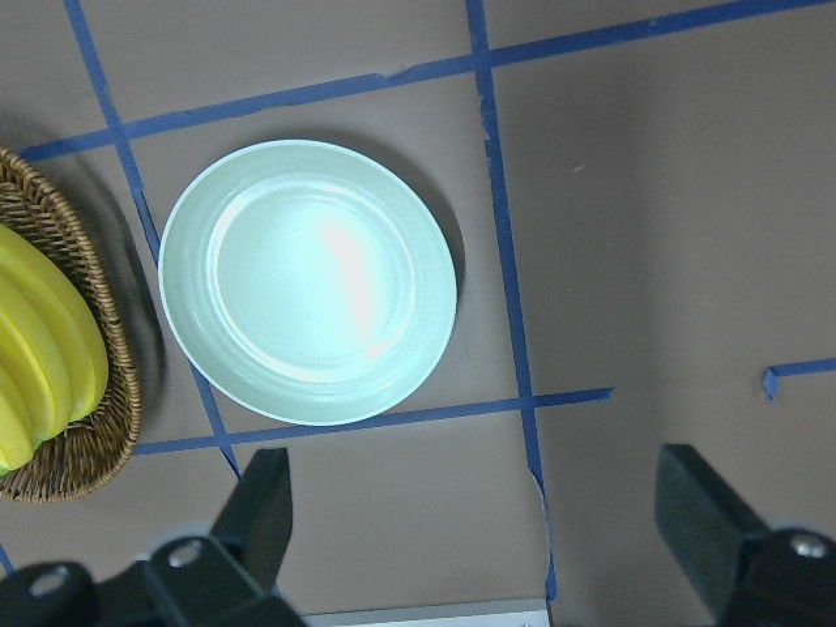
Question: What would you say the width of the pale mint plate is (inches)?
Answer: 7.7 inches

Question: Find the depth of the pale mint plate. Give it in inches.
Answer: 16.4 inches

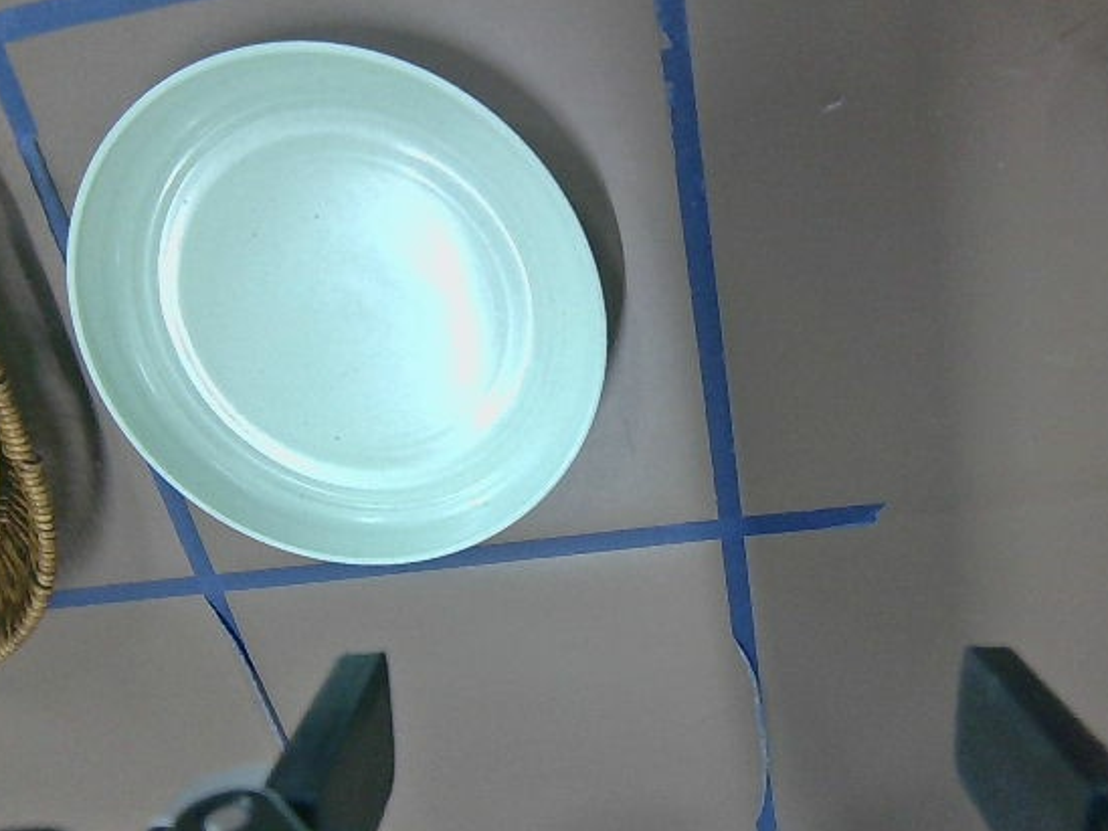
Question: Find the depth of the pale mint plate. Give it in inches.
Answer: 14.0 inches

